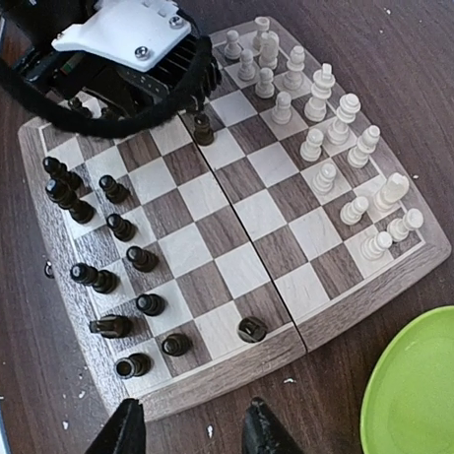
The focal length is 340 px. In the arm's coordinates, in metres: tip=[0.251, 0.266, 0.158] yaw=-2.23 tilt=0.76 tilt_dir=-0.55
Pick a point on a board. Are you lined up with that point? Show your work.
Board: pixel (246, 241)
Where the gripper would land if lowered vertically: (212, 378)
Offset right in the picture ≈ 0.027 m
Offset up in the picture ≈ 0.091 m
Picture right, in the arm's axes = (cos(yaw), sin(yaw)) = (cos(-2.23), sin(-2.23)) = (-0.612, -0.790)
Picture up, in the arm's axes = (-sin(yaw), cos(yaw)) = (0.790, -0.612)
Move = offset right × picture right + offset up × picture up = 0.027 × (-0.612, -0.790) + 0.091 × (0.790, -0.612) = (0.055, -0.077) m
Target = tip + move = (0.251, 0.266) + (0.055, -0.077) = (0.306, 0.189) m
Length of the move = √(0.055² + (-0.077)²) = 0.095 m
Lined up (within 0.02 m)? 0.095 ≥ 0.02, so no
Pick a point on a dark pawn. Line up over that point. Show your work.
Dark pawn: pixel (124, 230)
Where the gripper would land if lowered vertically: (212, 378)
Offset right in the picture ≈ -0.057 m
Offset up in the picture ≈ 0.101 m
Picture right, in the arm's axes = (cos(yaw), sin(yaw)) = (cos(-2.23), sin(-2.23)) = (-0.612, -0.790)
Picture up, in the arm's axes = (-sin(yaw), cos(yaw)) = (0.790, -0.612)
Move = offset right × picture right + offset up × picture up = -0.057 × (-0.612, -0.790) + 0.101 × (0.790, -0.612) = (0.115, -0.017) m
Target = tip + move = (0.251, 0.266) + (0.115, -0.017) = (0.366, 0.249) m
Length of the move = √(0.115² + (-0.017)²) = 0.116 m
Lined up to begin with (within 0.02 m)? 0.116 ≥ 0.02, so no
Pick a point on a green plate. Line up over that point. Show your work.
Green plate: pixel (430, 398)
Where the gripper would land if lowered vertically: (212, 378)
Offset right in the picture ≈ 0.173 m
Offset up in the picture ≈ -0.038 m
Picture right, in the arm's axes = (cos(yaw), sin(yaw)) = (cos(-2.23), sin(-2.23)) = (-0.612, -0.790)
Picture up, in the arm's axes = (-sin(yaw), cos(yaw)) = (0.790, -0.612)
Move = offset right × picture right + offset up × picture up = 0.173 × (-0.612, -0.790) + (-0.038) × (0.790, -0.612) = (-0.136, -0.113) m
Target = tip + move = (0.251, 0.266) + (-0.136, -0.113) = (0.115, 0.153) m
Length of the move = √((-0.136)² + (-0.113)²) = 0.177 m
Lined up to begin with (within 0.02 m)? 0.177 ≥ 0.02, so no
